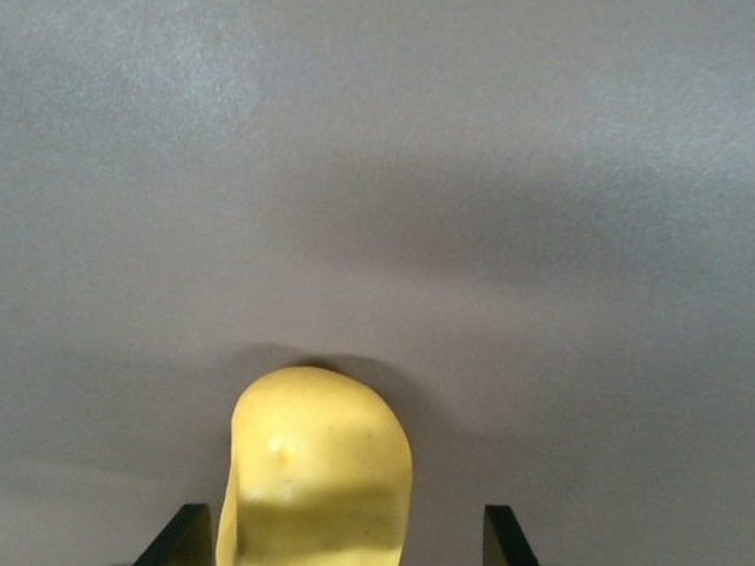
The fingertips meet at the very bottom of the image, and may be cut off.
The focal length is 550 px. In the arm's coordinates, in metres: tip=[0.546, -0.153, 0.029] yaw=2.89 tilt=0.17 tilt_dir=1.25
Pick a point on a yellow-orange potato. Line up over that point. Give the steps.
Yellow-orange potato: pixel (314, 512)
Going straight down, the gripper lands at: (347, 548)
Gap right in the image ≈ -0.007 m
Gap up in the image ≈ 0.020 m
Image right, in the arm's axes = (cos(yaw), sin(yaw)) = (cos(2.89), sin(2.89)) = (-0.969, 0.249)
Image up, in the arm's axes = (-sin(yaw), cos(yaw)) = (-0.249, -0.969)
Move = gap right · image right + gap up · image up = -0.007 · (-0.969, 0.249) + 0.020 · (-0.249, -0.969) = (0.002, -0.021) m
New position = tip + move = (0.546, -0.153) + (0.002, -0.021) = (0.548, -0.174) m
Length of the move = √(0.002² + (-0.021)²) = 0.021 m
Already lined up (within 0.02 m)? 0.021 ≥ 0.02, so no
